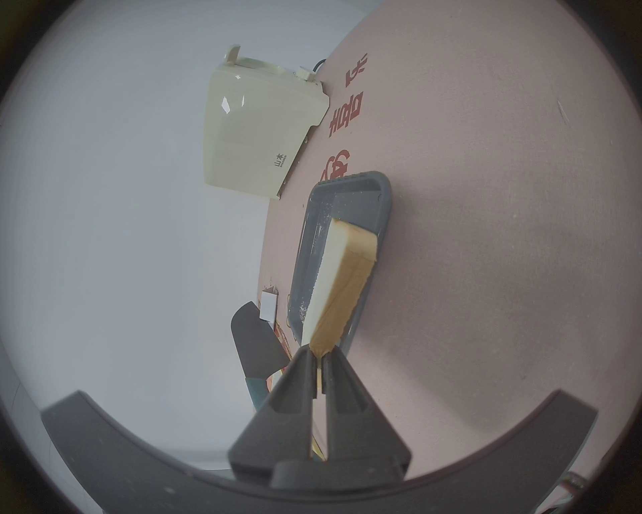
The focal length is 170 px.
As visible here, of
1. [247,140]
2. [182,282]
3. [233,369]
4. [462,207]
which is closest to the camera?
[462,207]

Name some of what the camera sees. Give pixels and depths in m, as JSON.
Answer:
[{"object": "cream toaster", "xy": [261, 141], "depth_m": 0.220}, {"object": "small grey plate", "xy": [361, 195], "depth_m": 0.116}]

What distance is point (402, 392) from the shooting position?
7.4 cm

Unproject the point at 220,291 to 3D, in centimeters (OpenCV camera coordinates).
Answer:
(-28.7, 10.1, 45.4)

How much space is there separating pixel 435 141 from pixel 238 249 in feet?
1.579

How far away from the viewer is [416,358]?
0.236 feet

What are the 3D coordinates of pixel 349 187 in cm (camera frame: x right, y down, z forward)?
(2.2, -5.1, 12.2)

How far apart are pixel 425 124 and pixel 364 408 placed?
0.454 feet

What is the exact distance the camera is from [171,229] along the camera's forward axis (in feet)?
1.186

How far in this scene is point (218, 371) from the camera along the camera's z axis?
1.629 ft

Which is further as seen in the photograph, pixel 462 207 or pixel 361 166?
pixel 361 166

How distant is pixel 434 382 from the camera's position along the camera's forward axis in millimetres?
61

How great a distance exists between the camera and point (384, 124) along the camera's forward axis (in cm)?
10.4

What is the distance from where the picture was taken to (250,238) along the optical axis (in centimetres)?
46.1

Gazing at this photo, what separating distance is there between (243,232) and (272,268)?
0.590ft

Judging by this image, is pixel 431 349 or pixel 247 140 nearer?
pixel 431 349

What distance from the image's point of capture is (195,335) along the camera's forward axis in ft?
1.447

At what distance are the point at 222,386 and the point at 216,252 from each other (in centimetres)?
52.2
